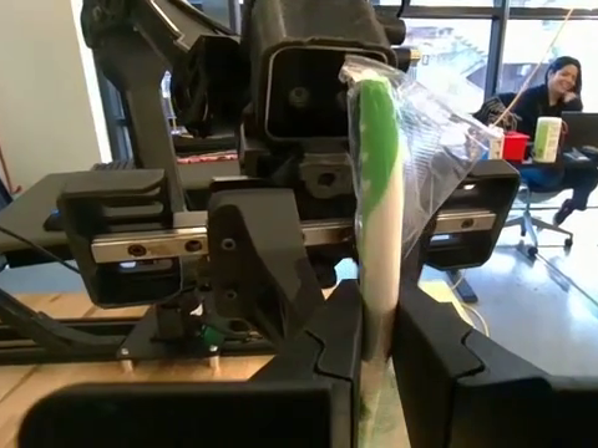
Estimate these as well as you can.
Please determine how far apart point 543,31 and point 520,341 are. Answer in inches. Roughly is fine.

My estimate is 97 inches.

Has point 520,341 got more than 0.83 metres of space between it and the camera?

Yep

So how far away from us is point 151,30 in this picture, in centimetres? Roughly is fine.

34 centimetres, roughly.

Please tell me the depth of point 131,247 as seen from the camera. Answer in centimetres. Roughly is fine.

I'd say 16 centimetres.

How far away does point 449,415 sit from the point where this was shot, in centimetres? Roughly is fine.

Around 6 centimetres.

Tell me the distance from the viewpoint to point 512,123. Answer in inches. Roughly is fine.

Estimated at 81 inches.

